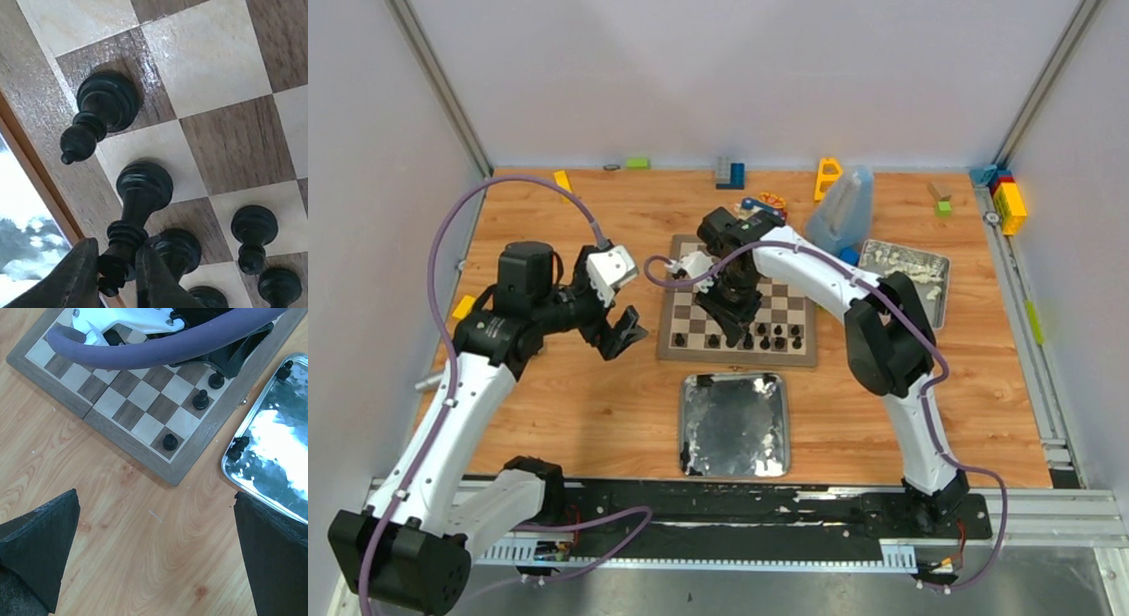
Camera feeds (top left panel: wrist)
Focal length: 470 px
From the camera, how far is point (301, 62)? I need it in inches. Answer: 5.2 inches
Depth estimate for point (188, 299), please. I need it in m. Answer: 0.094 metres
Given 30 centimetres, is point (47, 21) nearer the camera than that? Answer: Yes
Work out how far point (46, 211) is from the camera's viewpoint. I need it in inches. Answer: 8.2 inches
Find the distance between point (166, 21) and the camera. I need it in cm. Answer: 13.4 centimetres
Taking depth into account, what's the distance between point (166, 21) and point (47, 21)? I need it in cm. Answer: 3.6 centimetres
